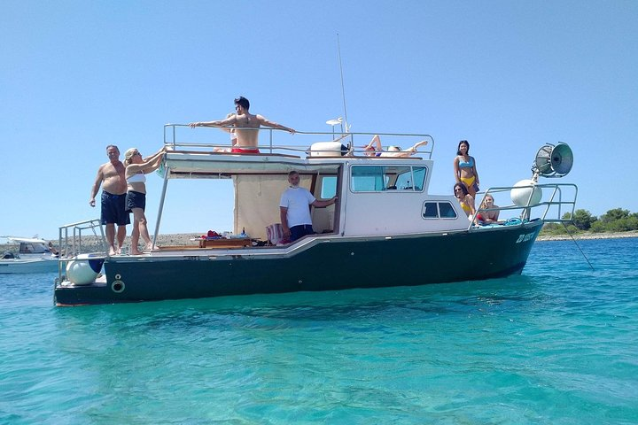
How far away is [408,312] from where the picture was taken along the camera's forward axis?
7379 mm

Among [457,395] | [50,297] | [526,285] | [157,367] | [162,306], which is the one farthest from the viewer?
[50,297]

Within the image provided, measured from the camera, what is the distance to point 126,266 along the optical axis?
852cm

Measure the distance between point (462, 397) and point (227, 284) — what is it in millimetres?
5804

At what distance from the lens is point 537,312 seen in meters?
7.14

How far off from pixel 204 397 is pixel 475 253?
23.5 feet

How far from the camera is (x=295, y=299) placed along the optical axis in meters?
8.70

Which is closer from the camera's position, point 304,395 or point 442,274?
point 304,395

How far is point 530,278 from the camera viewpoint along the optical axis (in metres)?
11.6

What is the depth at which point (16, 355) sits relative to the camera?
19.5 feet

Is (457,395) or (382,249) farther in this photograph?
(382,249)

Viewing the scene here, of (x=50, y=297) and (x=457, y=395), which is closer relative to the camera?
(x=457, y=395)

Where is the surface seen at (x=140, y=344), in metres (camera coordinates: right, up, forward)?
(-2.28, -1.69, 6.03)

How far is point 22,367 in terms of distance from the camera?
212 inches

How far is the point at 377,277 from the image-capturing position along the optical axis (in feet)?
30.6

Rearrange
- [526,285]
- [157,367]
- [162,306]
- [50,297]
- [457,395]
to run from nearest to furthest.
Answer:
[457,395]
[157,367]
[162,306]
[526,285]
[50,297]

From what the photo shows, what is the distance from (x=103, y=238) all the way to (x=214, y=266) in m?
2.24

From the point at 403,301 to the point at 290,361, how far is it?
12.4 feet

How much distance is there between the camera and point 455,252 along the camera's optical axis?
9.59 m

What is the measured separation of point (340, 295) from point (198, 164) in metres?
3.63

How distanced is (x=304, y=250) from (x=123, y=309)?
3.40 meters

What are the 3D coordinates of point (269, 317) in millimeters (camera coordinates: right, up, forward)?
(-764, -1630, 7324)

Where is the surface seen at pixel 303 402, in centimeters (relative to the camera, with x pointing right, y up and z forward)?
(-13, -155, 384)
